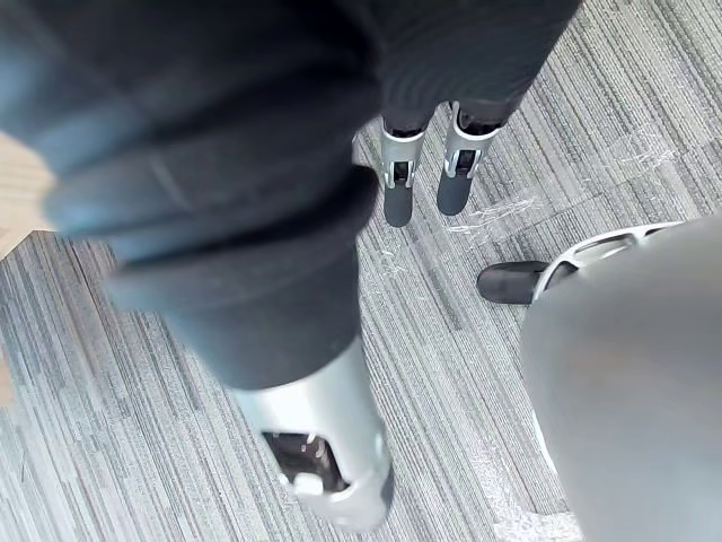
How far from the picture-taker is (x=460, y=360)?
565 millimetres

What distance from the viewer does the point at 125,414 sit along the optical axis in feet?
2.896

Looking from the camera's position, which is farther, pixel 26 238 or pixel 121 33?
pixel 26 238

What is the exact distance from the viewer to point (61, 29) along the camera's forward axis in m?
0.027

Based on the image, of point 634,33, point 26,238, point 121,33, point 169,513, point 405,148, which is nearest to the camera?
point 121,33

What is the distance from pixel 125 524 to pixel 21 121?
1253 millimetres

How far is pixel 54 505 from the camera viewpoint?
3.469 ft

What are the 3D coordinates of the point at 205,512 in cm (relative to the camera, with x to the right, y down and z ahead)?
(-33.7, 53.1, 80.0)

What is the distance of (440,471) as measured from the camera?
591 millimetres

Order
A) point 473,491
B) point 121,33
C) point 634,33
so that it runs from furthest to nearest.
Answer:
1. point 473,491
2. point 634,33
3. point 121,33

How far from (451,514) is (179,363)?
640mm

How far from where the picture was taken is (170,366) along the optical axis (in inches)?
31.66

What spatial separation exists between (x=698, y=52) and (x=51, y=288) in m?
1.437

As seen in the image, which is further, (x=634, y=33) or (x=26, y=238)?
(x=26, y=238)

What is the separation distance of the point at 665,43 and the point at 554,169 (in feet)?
0.675

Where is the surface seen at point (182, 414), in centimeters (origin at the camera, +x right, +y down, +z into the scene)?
(-39.3, 30.5, 80.3)

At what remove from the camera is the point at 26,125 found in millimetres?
31

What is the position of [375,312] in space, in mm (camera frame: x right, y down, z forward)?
(44, 49, 613)

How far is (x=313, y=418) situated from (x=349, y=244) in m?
0.028

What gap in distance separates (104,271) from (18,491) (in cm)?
93.6

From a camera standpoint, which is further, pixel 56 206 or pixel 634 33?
pixel 634 33

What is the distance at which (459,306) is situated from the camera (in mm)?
559

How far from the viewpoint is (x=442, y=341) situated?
573 millimetres
